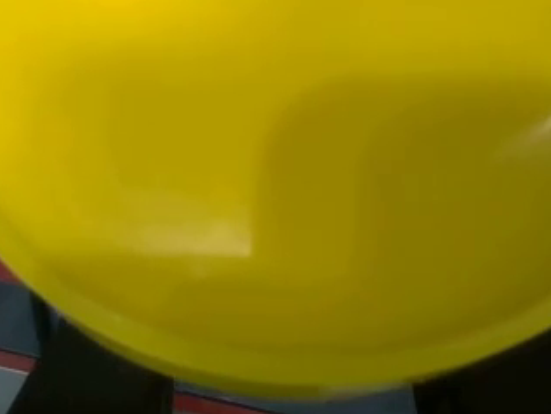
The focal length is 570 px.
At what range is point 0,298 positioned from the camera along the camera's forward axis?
1.02m

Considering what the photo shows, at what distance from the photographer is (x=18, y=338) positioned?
99.2 cm

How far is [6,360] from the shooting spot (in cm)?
100.4

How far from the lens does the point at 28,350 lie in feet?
3.25
